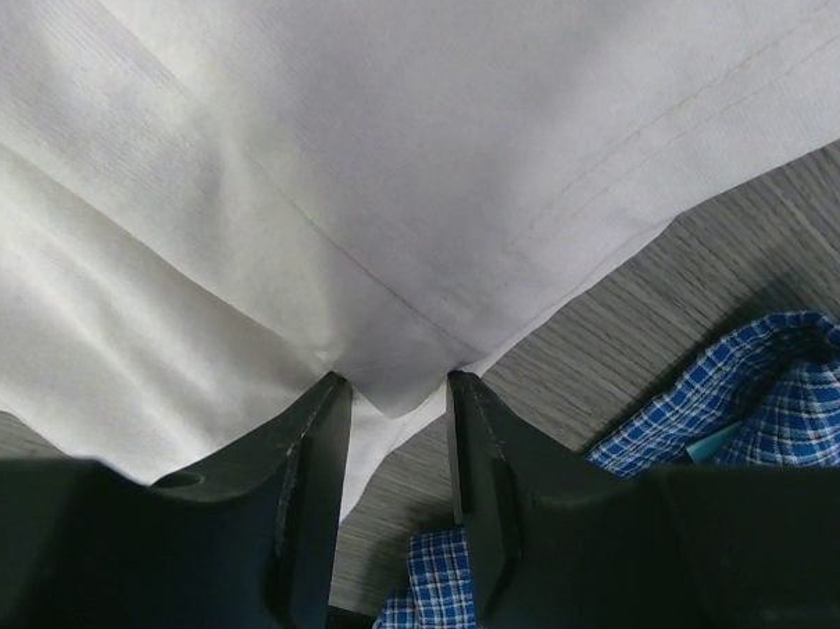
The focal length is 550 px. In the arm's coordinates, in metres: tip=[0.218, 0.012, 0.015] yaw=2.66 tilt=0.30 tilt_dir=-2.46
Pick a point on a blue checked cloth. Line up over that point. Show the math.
Blue checked cloth: pixel (785, 428)
Going straight down, the gripper lands at: (398, 381)
Error right in the picture ~ 0.095 m
Error up in the picture ~ -0.001 m
Picture right, in the arm's axes = (cos(yaw), sin(yaw)) = (cos(2.66), sin(2.66)) = (-0.886, 0.463)
Picture up, in the arm's axes = (-sin(yaw), cos(yaw)) = (-0.463, -0.886)
Move = error right * picture right + error up * picture up = 0.095 * (-0.886, 0.463) + (-0.001) * (-0.463, -0.886) = (-0.084, 0.045) m
Goal = tip + move = (0.218, 0.012) + (-0.084, 0.045) = (0.134, 0.057) m
Length of the move = sqrt((-0.084)**2 + 0.045**2) = 0.095 m
Lined up before the move (within 0.02 m)? 0.095 >= 0.02, so no
